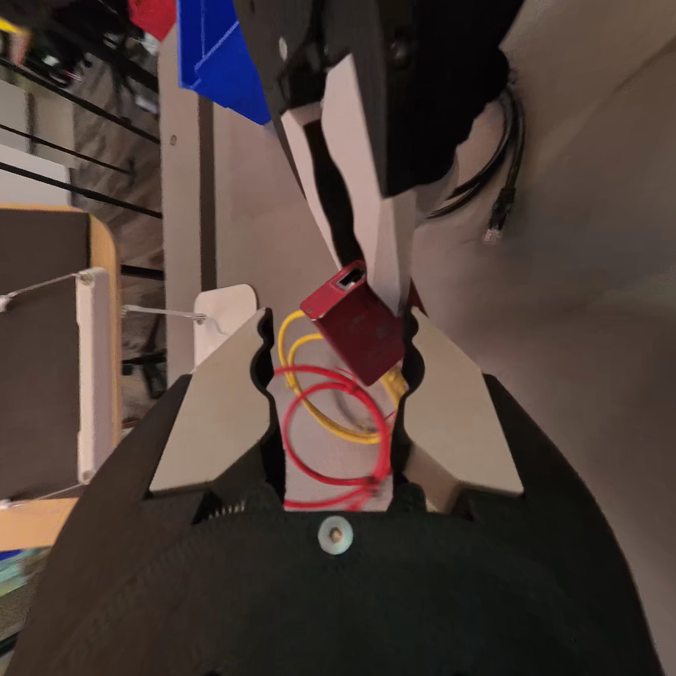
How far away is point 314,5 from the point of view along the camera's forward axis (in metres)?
0.08

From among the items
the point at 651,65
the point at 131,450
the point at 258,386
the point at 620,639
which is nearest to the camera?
the point at 620,639

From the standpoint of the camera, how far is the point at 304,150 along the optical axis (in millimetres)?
130

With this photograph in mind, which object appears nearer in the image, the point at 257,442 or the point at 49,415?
the point at 257,442

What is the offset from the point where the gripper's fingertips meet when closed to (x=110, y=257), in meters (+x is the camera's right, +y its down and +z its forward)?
(-0.234, -0.067, 0.139)

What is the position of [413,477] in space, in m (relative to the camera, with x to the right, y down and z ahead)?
(0.019, 0.035, 0.071)

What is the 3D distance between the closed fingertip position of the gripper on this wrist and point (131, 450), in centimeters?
10.6

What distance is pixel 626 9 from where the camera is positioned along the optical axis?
0.573ft

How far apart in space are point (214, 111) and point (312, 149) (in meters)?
0.46

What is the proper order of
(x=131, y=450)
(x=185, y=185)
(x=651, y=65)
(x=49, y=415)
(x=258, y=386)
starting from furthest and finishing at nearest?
1. (x=185, y=185)
2. (x=49, y=415)
3. (x=651, y=65)
4. (x=258, y=386)
5. (x=131, y=450)

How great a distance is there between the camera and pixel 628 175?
0.577 ft

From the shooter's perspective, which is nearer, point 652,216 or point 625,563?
point 625,563

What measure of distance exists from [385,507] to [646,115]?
352 mm

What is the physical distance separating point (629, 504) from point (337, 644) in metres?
0.24

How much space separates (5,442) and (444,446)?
16.19 inches

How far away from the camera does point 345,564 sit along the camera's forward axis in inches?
1.80

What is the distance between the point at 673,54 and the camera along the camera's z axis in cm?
16.4

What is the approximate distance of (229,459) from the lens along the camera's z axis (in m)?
0.07

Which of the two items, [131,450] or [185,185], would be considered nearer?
[131,450]

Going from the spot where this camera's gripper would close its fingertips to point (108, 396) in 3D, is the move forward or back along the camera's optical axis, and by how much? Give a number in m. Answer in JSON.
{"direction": "forward", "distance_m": 0.134}

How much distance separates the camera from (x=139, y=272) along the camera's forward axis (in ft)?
5.75

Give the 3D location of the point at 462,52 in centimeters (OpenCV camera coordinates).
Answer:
(3.8, -8.6, 8.6)

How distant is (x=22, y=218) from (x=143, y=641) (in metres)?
0.40

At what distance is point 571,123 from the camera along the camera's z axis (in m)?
0.19

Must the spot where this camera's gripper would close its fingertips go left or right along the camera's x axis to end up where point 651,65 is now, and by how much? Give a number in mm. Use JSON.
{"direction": "right", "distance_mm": 187}

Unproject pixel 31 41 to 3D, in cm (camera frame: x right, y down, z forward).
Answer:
(-182.1, -176.2, 168.5)

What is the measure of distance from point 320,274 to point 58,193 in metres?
4.92
